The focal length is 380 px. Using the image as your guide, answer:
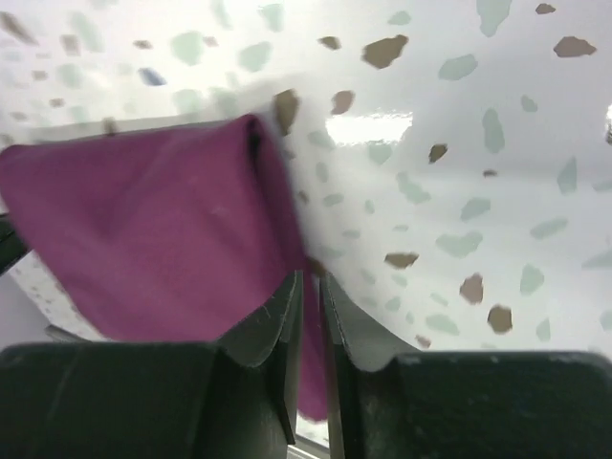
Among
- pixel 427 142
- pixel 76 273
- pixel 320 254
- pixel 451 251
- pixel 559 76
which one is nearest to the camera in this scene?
pixel 559 76

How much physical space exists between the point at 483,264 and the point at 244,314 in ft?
0.43

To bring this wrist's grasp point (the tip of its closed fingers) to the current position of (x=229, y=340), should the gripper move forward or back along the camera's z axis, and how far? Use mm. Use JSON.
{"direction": "back", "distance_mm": 68}

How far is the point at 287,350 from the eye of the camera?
8.8 centimetres

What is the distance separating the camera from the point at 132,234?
0.23 m

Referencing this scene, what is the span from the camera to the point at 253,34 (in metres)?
0.17

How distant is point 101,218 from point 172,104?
0.297ft

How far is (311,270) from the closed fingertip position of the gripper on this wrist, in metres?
0.10

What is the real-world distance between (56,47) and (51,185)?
0.305 ft

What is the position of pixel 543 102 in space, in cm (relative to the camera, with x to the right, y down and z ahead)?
(8.4, -4.9, 13.6)

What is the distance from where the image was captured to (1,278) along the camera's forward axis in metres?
0.69

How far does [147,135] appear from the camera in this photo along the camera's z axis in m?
0.22

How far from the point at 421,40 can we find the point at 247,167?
0.296ft

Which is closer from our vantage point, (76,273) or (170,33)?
(170,33)

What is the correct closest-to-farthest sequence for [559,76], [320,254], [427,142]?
[559,76]
[427,142]
[320,254]

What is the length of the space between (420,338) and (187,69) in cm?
21.1

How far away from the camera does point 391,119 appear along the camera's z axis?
0.17 meters

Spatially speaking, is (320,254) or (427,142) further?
(320,254)

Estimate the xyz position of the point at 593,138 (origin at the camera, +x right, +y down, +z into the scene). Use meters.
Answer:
(0.102, -0.035, 0.135)

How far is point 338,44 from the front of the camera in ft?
0.52

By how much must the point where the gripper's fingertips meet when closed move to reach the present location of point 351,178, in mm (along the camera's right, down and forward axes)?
(21, -47, 45)

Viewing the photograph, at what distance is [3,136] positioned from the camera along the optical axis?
1.185ft

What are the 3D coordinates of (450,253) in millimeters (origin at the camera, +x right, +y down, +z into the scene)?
(70, 9, 191)

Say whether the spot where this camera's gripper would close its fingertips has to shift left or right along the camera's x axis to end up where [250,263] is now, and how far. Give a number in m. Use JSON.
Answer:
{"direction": "left", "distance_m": 0.032}

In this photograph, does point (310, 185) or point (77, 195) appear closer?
point (310, 185)

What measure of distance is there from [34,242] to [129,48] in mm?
201

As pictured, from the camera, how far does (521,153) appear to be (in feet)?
0.49
